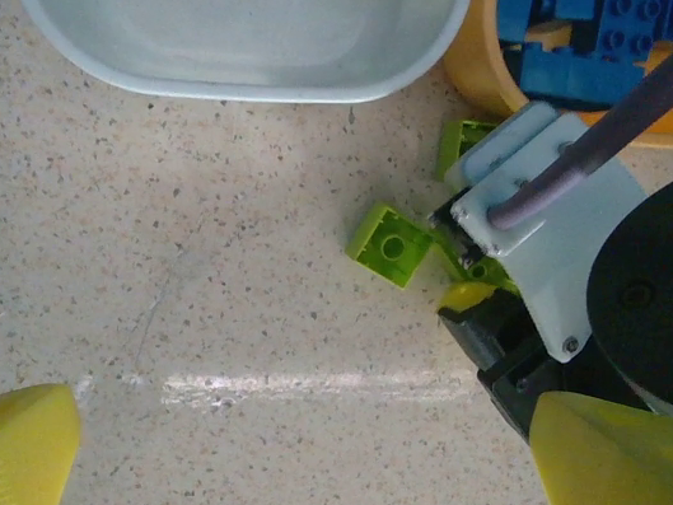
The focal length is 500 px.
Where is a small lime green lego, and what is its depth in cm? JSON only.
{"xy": [388, 246], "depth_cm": 24.9}
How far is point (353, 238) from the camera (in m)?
0.260
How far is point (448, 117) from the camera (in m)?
0.260
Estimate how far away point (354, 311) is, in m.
0.271
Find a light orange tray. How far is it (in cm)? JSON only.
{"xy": [472, 61], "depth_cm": 20.8}
